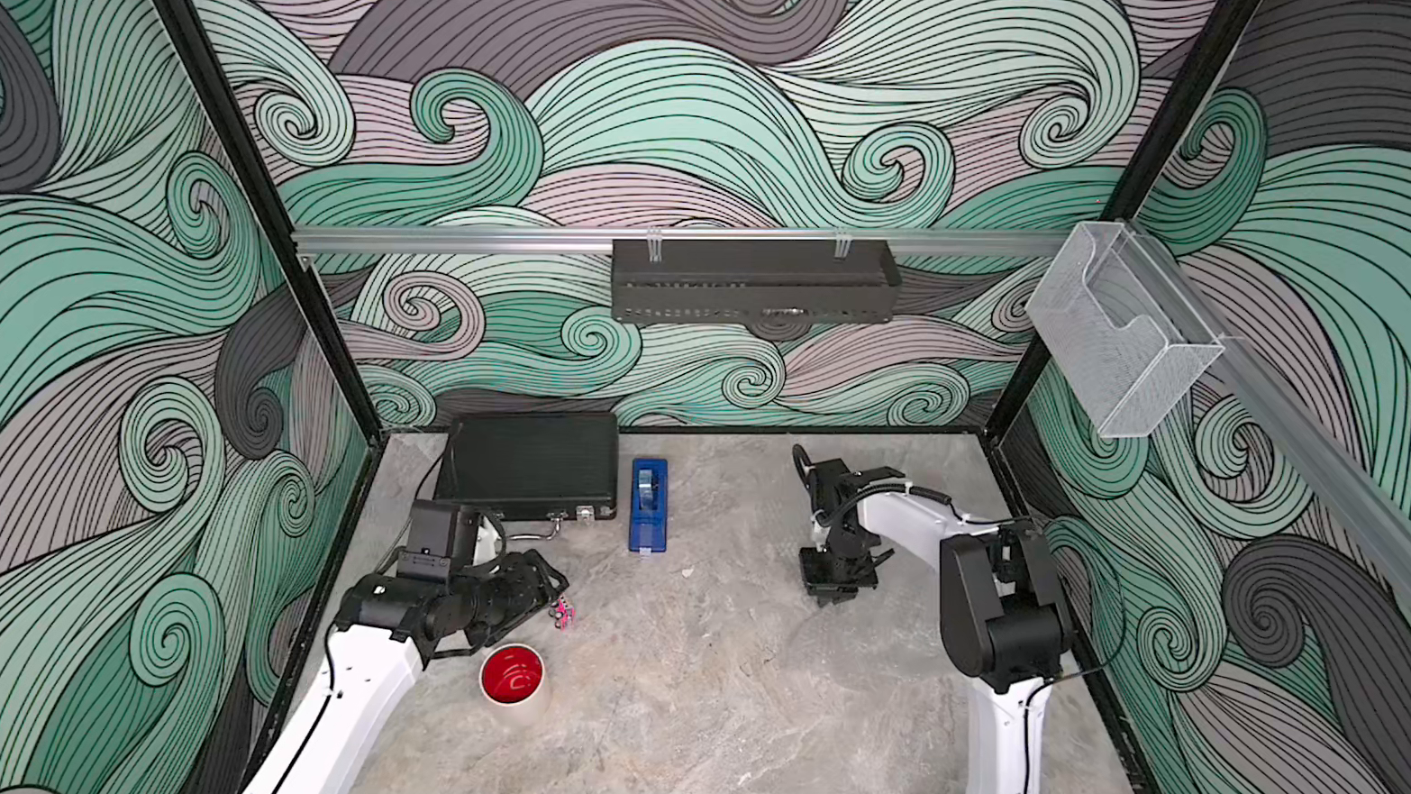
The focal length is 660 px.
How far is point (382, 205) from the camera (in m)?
0.956
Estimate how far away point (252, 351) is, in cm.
91.9
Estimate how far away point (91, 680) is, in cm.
65.7
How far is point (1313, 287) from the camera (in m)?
0.675
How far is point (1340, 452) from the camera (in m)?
0.642
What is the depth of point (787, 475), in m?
1.167
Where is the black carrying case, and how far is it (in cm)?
(485, 471), 110.1 cm
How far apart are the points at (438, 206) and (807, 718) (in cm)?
89.8
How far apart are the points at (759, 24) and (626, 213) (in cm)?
29.4
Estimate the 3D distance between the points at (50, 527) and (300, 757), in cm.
39.2
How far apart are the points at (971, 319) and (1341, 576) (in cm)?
60.1
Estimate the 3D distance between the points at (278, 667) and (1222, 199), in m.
1.399
